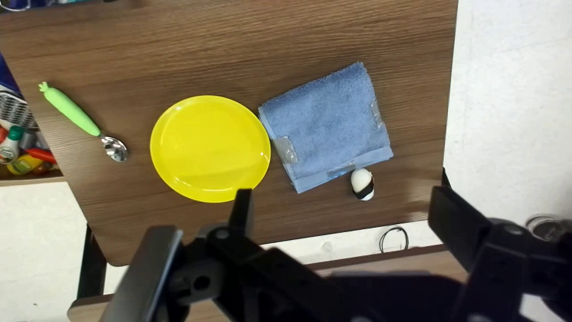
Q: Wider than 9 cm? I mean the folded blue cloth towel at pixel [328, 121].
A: yes
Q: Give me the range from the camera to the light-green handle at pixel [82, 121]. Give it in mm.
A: 471 mm
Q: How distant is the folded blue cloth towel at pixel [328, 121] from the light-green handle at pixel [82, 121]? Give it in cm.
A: 36 cm
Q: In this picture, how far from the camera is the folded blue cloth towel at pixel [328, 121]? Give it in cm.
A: 50 cm
